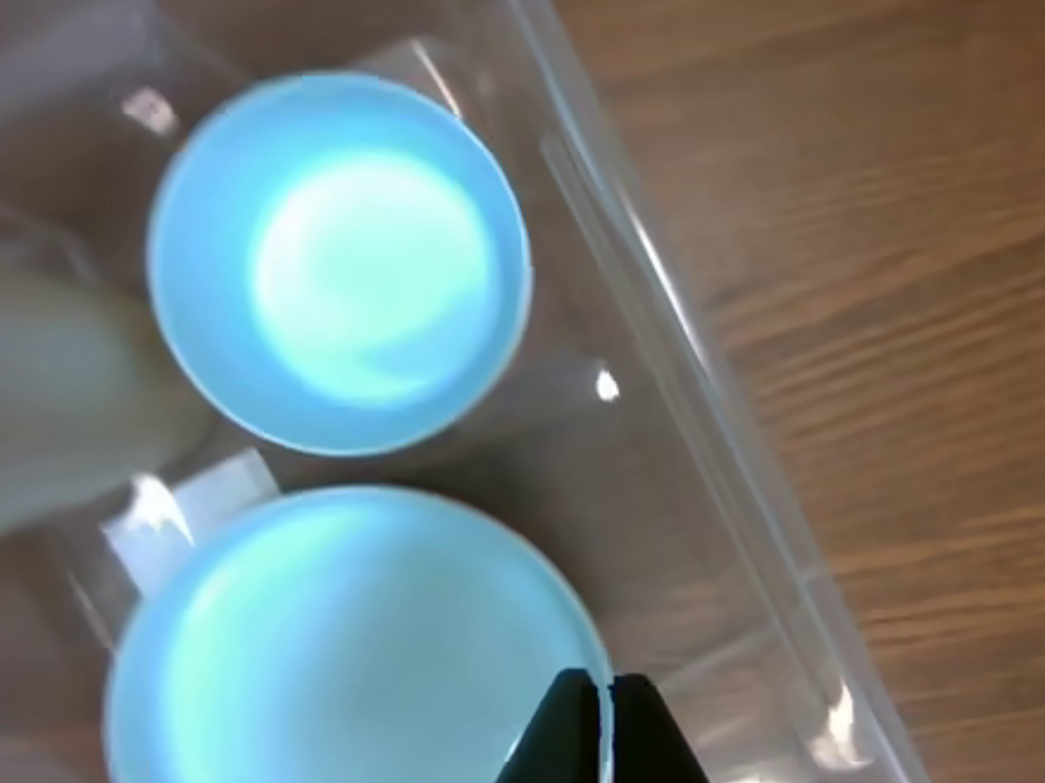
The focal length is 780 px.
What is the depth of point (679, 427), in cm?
32.6
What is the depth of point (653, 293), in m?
0.321
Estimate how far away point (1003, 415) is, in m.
0.330
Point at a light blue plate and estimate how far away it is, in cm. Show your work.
Position in the image: (351, 646)
Edges: (113, 671), (610, 671)
Span in pixels = 610 − 113 = 497 px
Real span ≈ 18.7 cm
Distance from the camera = focal length × real span / span in pixels = 780 × 18.7 / 497 = 29.3 cm
